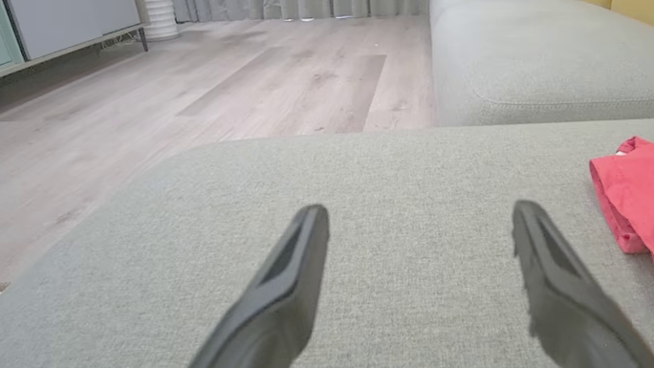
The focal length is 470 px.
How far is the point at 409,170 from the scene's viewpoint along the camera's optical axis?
411 millimetres

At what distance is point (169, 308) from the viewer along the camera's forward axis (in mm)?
307

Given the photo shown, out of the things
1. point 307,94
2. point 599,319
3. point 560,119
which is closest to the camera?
point 599,319

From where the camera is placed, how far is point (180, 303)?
1.015 feet

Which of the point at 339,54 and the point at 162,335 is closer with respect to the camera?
the point at 162,335

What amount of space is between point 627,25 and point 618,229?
974 mm

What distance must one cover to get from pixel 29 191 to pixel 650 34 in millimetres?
1604

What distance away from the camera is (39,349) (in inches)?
11.84

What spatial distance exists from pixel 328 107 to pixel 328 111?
0.046 m

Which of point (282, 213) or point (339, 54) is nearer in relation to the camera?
point (282, 213)

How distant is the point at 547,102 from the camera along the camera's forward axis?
2.195 ft

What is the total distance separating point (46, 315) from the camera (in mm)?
330

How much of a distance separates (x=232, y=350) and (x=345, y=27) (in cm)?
346.2

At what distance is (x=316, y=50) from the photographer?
2.740m

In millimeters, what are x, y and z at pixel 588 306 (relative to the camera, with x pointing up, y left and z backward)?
(-20, -41, -68)

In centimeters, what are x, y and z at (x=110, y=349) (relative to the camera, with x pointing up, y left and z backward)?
(-9.3, 12.0, -28.7)

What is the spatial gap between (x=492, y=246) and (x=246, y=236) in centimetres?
17.8

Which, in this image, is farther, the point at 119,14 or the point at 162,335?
the point at 119,14

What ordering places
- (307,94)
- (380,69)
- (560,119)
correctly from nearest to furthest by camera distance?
(560,119), (307,94), (380,69)

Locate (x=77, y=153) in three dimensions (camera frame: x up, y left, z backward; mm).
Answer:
(98, 770, -1618)

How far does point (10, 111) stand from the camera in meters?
2.121

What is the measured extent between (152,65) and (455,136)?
253.0 cm

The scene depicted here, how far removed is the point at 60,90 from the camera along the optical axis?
234.6 cm
